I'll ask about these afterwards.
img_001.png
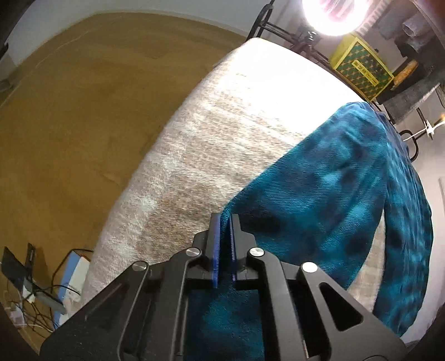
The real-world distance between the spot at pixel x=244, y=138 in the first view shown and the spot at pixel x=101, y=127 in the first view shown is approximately 0.636 metres.
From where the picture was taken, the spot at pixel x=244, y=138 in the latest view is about 0.168 metres away.
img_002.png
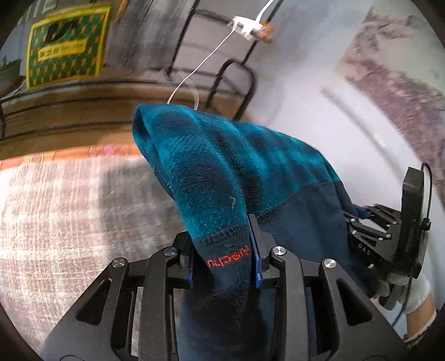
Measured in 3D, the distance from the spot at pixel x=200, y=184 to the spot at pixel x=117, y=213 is 0.109 metres.
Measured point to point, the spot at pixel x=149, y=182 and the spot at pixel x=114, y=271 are 0.127 metres apart.
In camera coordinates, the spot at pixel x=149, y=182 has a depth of 0.175 metres.
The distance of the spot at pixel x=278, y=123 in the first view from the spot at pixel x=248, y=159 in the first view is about 0.071 metres.
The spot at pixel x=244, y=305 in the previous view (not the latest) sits 0.099 metres from the camera.
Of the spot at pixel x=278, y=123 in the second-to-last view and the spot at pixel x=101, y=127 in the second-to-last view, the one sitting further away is the spot at pixel x=101, y=127 in the second-to-last view.
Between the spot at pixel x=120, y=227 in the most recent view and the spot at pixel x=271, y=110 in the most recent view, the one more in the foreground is the spot at pixel x=120, y=227 in the most recent view.
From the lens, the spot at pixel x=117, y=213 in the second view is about 0.137 metres away.
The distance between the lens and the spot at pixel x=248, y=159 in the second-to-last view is 0.158 metres.
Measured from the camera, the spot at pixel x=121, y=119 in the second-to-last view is 0.569 metres away.
